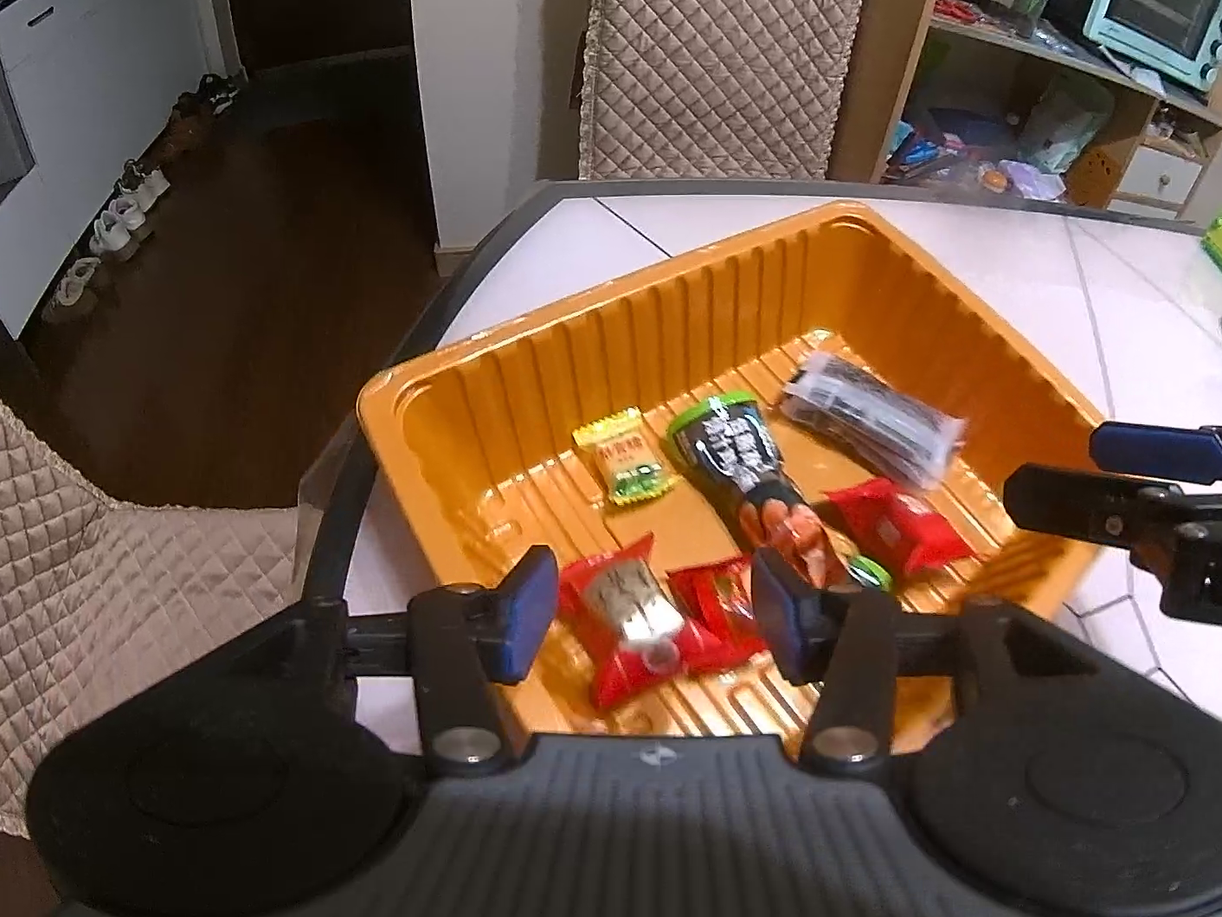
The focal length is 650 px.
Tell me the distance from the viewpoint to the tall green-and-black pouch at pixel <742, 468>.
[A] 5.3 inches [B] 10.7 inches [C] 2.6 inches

B

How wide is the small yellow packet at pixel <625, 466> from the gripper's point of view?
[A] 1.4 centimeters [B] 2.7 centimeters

B

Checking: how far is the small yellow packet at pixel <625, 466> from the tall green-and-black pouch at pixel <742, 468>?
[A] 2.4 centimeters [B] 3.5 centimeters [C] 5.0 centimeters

C

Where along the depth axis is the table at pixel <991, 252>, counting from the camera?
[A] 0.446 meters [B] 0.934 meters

A

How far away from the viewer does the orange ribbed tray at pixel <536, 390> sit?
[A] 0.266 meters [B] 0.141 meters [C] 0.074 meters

A

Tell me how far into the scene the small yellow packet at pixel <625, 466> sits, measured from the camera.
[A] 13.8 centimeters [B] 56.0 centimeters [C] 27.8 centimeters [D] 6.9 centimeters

C

